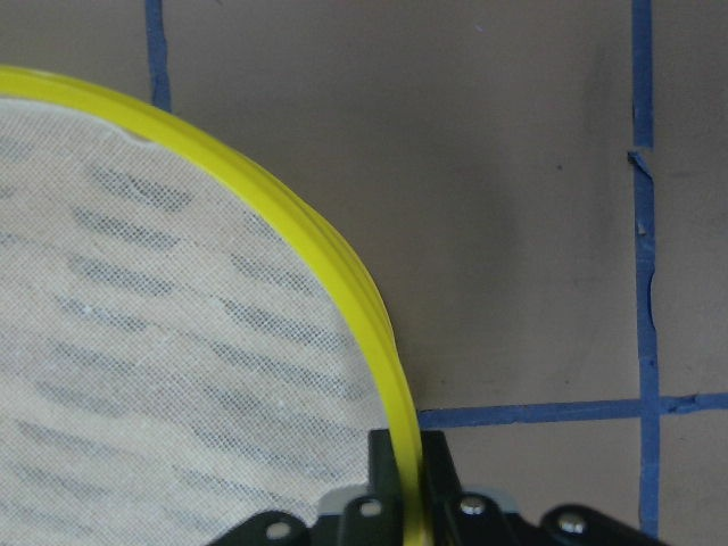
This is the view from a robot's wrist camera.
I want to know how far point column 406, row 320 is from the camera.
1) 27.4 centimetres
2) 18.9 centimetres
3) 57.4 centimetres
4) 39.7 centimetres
1
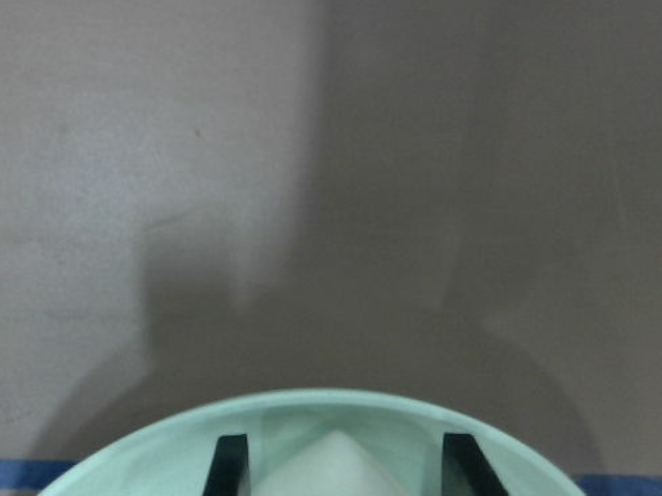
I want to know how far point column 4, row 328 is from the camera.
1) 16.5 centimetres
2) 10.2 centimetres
1
